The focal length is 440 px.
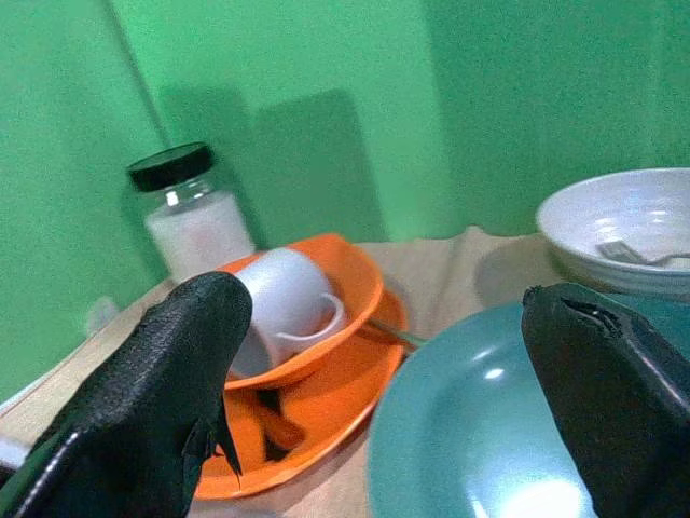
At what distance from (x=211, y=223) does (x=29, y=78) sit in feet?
0.718

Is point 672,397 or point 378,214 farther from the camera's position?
point 378,214

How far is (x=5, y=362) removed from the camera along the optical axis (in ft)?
1.332

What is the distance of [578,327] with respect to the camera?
7.9cm

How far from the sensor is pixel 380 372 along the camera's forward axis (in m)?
0.296

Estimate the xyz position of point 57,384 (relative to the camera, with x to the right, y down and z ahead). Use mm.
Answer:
(-273, 117, 409)

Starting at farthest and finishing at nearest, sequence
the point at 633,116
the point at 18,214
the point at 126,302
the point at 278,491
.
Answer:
the point at 126,302 > the point at 18,214 > the point at 633,116 > the point at 278,491

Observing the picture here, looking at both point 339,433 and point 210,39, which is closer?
point 339,433

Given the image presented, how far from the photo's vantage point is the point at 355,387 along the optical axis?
29.9 cm

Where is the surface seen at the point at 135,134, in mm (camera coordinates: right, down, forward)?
(-247, -145, 503)

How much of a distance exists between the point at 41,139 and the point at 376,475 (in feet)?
1.463

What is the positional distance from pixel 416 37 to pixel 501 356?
274 millimetres

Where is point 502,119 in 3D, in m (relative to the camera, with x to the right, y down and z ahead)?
(0.134, -0.122, 0.378)

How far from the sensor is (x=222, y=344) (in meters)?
0.085

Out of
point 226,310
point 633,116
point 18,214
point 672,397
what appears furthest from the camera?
point 18,214

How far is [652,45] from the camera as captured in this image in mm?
318

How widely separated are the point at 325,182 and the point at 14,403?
1.188 feet

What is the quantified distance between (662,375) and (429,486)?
0.576 ft

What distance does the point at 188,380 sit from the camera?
0.231 feet

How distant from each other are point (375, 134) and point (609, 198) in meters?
0.212

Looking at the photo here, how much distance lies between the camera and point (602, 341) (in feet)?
0.239

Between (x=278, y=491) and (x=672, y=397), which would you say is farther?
(x=278, y=491)

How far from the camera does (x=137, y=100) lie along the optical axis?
1.655 feet
